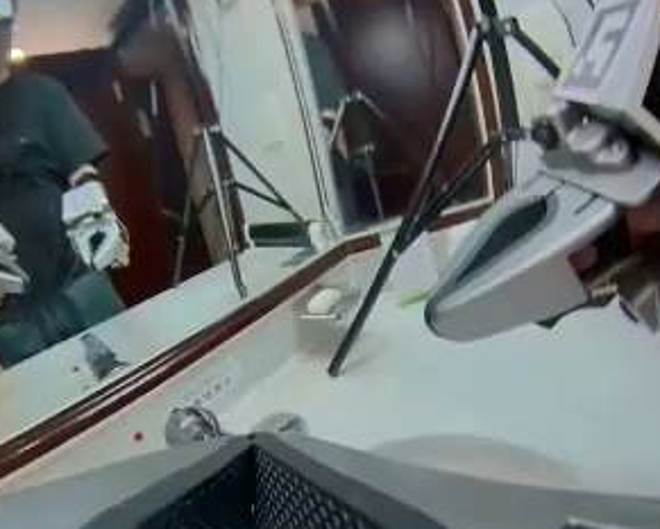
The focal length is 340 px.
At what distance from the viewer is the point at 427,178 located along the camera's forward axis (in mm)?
421

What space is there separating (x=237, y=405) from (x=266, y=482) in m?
0.385

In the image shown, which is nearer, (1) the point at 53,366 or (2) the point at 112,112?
(1) the point at 53,366

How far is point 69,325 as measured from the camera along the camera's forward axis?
0.717 m

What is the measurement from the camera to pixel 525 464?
0.305m

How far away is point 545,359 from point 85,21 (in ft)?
6.980

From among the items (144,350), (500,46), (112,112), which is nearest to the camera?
(500,46)

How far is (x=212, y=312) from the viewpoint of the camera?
0.739 meters

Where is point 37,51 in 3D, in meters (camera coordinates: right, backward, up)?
(-1.373, -1.113, 1.082)

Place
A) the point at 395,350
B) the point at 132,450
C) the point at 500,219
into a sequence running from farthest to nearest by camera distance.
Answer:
the point at 395,350 > the point at 132,450 > the point at 500,219

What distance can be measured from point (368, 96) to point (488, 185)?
0.369m

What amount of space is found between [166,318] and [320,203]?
537 millimetres

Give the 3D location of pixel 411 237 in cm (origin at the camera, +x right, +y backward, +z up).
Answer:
(10.4, -43.9, 3.4)

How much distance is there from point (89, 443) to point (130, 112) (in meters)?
1.762

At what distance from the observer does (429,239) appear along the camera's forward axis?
0.670 meters

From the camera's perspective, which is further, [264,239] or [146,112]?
[146,112]

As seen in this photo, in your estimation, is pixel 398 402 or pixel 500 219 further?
pixel 398 402

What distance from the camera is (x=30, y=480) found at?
21.8 cm

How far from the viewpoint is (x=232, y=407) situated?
434 millimetres

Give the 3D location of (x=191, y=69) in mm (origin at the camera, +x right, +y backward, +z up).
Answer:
(-298, -671, 452)

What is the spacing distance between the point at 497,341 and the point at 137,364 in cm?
49.4

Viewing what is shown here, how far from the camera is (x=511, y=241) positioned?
200 mm

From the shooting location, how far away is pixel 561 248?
0.143 metres
